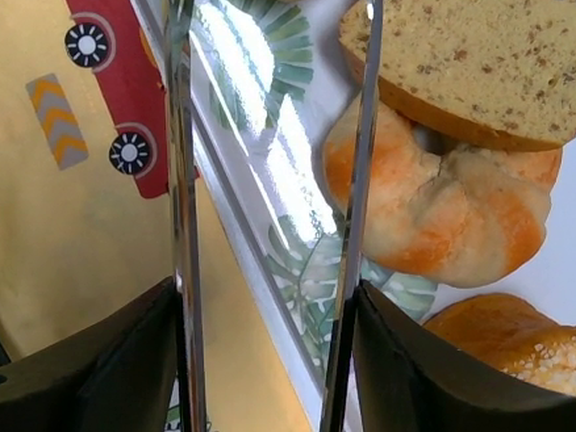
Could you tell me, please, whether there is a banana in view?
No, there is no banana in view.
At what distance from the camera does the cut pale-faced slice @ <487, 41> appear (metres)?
0.212 m
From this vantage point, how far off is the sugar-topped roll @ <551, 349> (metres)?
0.206 m
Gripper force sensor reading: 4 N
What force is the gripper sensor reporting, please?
The gripper force sensor is reporting 4 N.
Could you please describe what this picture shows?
A gripper with two clear fingers is held over a white tray with a green leaf pattern and several baked goods, next to a yellowish surface with a red cartoon vehicle on it.
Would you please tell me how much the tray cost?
I'm sorry, but I can't tell the tray's price from a photo.
